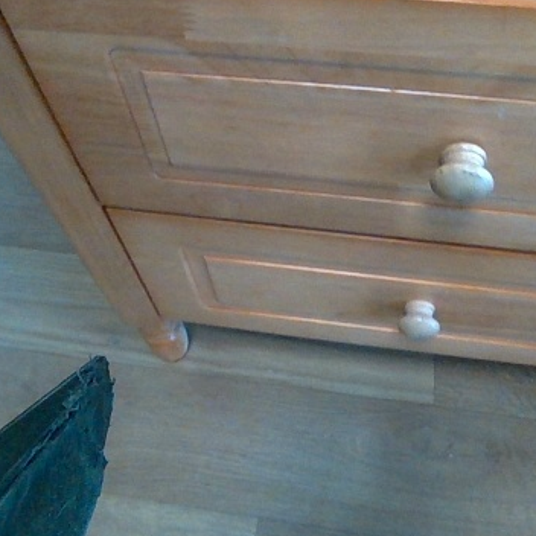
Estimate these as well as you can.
How far forward along the gripper's pointing direction does the drawer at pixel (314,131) sit relative to the gripper's fingertips? Answer: 16.8cm
Please find the distance between the small knob and the gripper's fingertips. Answer: 26.7cm
What side-to-side motion aligns the claw with the drawer? Answer: 0.2cm left
